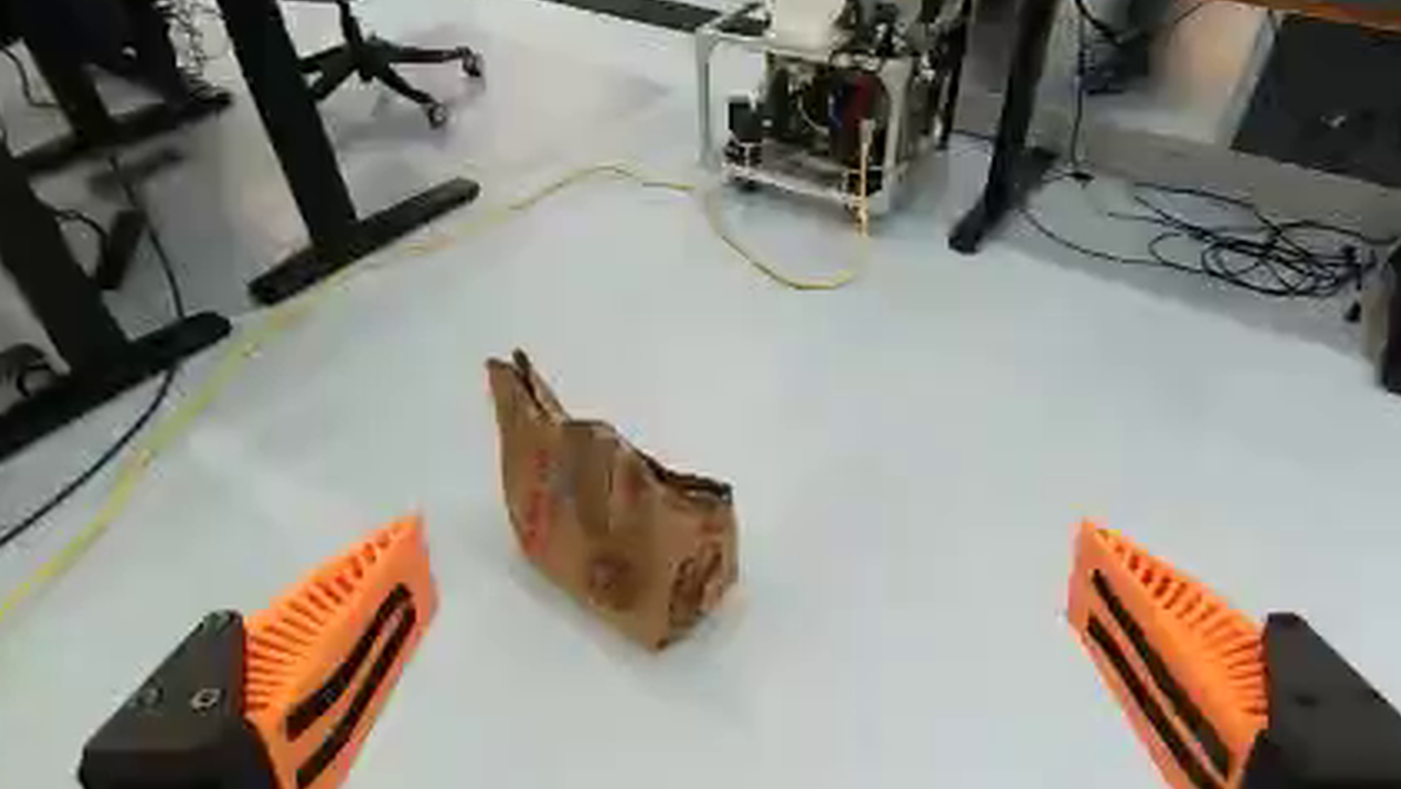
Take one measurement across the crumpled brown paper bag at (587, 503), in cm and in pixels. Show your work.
True span ≈ 36.1 cm
Edge pixels: (497, 445), (723, 592)
Span in the image = √((723 − 497)² + (592 − 445)²) = 270 px
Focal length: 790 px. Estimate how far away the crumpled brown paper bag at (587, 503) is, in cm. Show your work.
Depth = focal length × true span ÷ span in the image = 790 × 36.1 ÷ 270 = 105.6 cm
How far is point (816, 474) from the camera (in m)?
1.322
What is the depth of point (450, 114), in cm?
238.1
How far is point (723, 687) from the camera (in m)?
1.043
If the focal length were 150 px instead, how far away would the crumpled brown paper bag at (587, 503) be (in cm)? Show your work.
Depth = focal length × true span ÷ span in the image = 150 × 36.1 ÷ 270 = 20.1 cm
